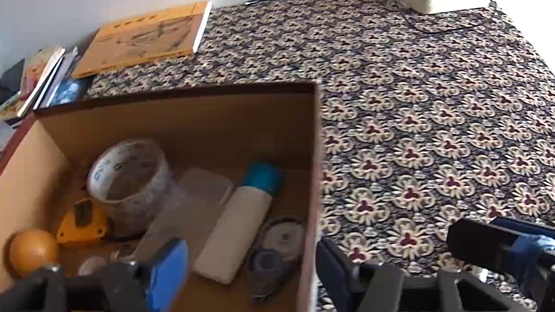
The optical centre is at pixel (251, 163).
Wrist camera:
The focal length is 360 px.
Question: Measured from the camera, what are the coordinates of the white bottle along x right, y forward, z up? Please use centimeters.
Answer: [-2.0, 30.9, -5.7]

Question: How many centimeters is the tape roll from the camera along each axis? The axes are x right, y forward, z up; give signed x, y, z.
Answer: [-14.3, 37.5, -1.9]

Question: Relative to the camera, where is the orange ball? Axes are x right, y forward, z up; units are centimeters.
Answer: [-22.4, 29.0, -9.2]

